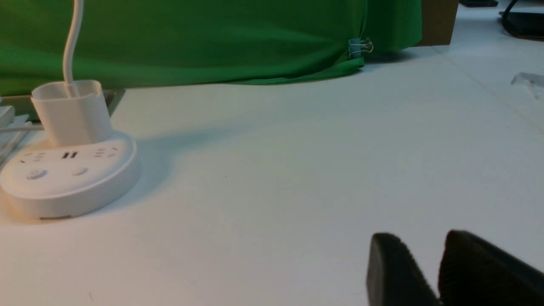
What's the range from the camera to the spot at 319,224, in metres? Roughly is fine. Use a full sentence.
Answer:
The spot at 319,224 lies at roughly 0.35 metres from the camera.
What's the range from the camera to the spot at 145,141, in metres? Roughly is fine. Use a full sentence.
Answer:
The spot at 145,141 lies at roughly 0.50 metres from the camera.
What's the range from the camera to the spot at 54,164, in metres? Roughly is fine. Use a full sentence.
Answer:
The spot at 54,164 lies at roughly 0.39 metres from the camera.
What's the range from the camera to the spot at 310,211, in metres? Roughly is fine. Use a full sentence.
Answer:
The spot at 310,211 lies at roughly 0.37 metres from the camera.
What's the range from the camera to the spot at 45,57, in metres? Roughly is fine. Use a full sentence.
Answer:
The spot at 45,57 lies at roughly 0.62 metres from the camera.
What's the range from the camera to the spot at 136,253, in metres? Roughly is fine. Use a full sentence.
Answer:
The spot at 136,253 lies at roughly 0.33 metres from the camera.
